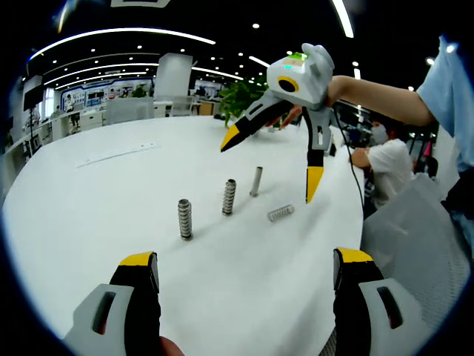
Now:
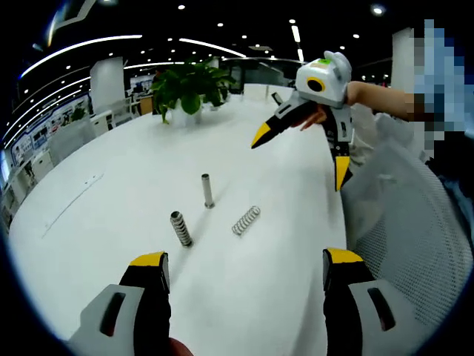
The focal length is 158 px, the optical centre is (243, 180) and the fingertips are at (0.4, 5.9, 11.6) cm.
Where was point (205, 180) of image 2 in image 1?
[258, 171]
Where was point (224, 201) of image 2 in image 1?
[266, 196]
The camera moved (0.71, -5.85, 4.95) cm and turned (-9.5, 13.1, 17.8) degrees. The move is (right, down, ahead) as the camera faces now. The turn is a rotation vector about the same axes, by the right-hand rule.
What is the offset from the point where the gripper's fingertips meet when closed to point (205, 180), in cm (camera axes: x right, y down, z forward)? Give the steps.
In image 1: (258, 171)
Lens distortion: small
Corrected for the turn = (258, 171) rotated by (9.5, -13.1, -17.8) degrees = (214, 146)
Shift in y = 146 − 180 = -34 px
Pixels from centre = 146 − 180 = -34 px
Depth = (focal length × move down − pixels from centre × move ahead) / shift = (158 × (-5.85) − (-34) × 4.95) / (-34) = (-924.3 − (-168.3)) / (-34) = -756 / (-34) = 22.2 cm
Right of the camera ≈ -5.5 cm
Down from the camera ≈ 0.0 cm
Offset = (right, down, depth) − fingertips = (-5.5, 0.0, 22.2) − (0.4, 5.9, 11.6) = (-5.9, -5.9, 10.6) cm
If I closed now, would that point be between the fingertips? no
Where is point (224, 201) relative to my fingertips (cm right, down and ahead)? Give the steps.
In image 1: (266, 196)
Lens distortion: small
Corrected for the turn = (266, 196) rotated by (9.5, -13.1, -17.8) degrees = (230, 168)
Shift in y = 168 − 201 = -33 px
Pixels from centre = 168 − 180 = -12 px
Depth = (focal length × move down − pixels from centre × move ahead) / shift = (158 × (-5.85) − (-12) × 4.95) / (-33) = (-924.3 − (-59.4)) / (-33) = -864.9 / (-33) = 26.2 cm
Right of the camera = (x − centre x) × depth / focal length = (224 − 243) × 26.2 / 158 = -3.2 cm
Down from the camera = (y − centre y) × depth / focal length = (201 − 180) × 26.2 / 158 = 3.5 cm
Offset = (right, down, depth) − fingertips = (-3.2, 3.5, 26.2) − (0.4, 5.9, 11.6) = (-3.6, -2.4, 14.6) cm
If I closed now, would that point be between the fingertips? no
